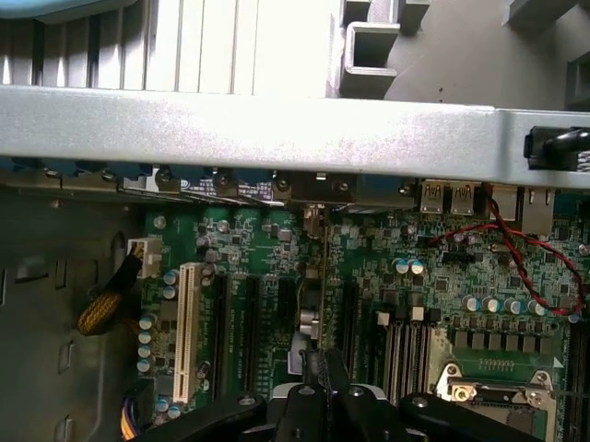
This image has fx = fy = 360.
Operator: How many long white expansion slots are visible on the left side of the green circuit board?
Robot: There is one long white expansion slot on the left side of the board.
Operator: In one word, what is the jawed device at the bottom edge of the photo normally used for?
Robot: Gripping
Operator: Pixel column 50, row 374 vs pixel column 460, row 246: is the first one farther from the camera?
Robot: no
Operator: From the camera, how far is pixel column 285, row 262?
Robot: 23.5 cm
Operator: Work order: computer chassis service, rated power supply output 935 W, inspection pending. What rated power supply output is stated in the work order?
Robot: The work order states a rated power supply output of 935 W.
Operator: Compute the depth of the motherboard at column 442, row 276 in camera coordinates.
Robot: 23.0 cm
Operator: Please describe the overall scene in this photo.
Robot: The photo looks down into an open metal computer chassis containing a green circuit board with slots, capacitors and connectors. A silver metal rail crosses the upper part of the view, and a thin red and black cable lies over the right side of the board. Black gripper parts extend into view from the bottom edge.
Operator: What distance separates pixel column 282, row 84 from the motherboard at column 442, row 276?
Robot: 16.6 cm
